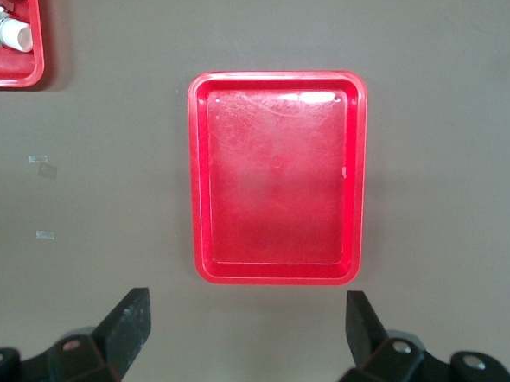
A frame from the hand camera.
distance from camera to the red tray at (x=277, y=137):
53 centimetres
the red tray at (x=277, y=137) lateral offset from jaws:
right 2 centimetres
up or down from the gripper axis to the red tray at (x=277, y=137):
up
